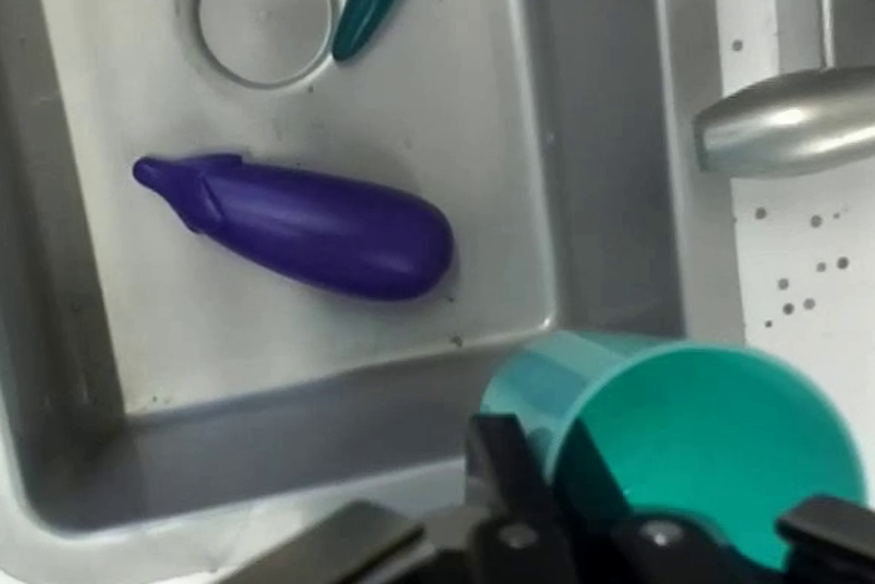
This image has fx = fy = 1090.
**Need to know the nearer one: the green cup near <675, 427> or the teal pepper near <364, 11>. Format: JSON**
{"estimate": "green cup"}

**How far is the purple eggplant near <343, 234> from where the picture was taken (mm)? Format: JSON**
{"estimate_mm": 276}

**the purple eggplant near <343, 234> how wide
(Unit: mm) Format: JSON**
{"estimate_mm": 27}

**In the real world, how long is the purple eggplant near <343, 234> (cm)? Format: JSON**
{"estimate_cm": 8.2}

